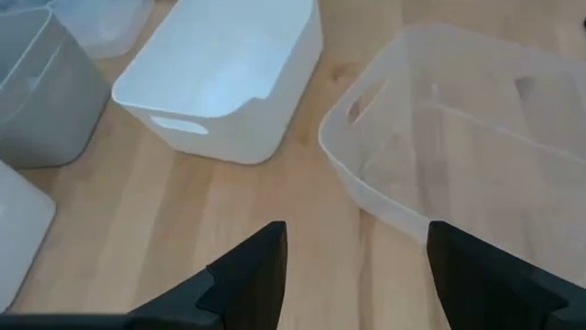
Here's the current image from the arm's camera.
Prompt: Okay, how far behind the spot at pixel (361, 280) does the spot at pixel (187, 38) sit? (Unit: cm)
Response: 13.1 centimetres

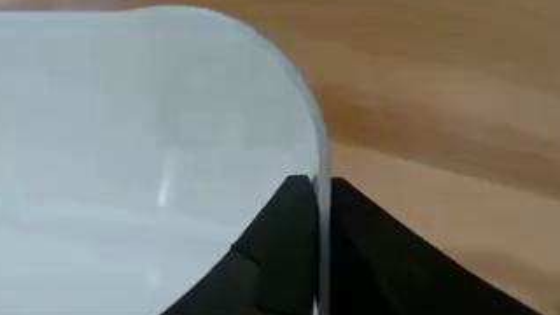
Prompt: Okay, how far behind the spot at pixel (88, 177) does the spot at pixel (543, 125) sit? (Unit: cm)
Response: 5.5 centimetres

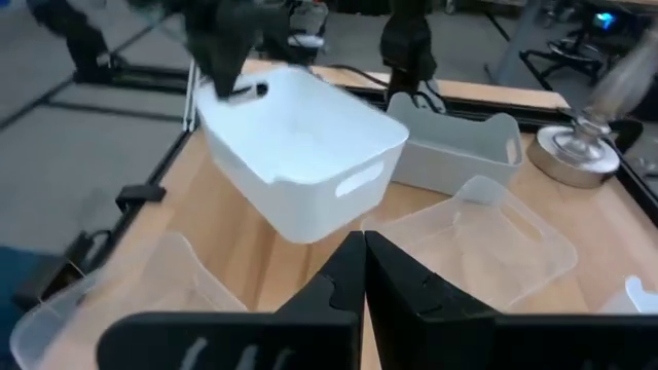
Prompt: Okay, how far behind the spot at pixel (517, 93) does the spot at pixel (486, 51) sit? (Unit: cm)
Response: 208.3 centimetres

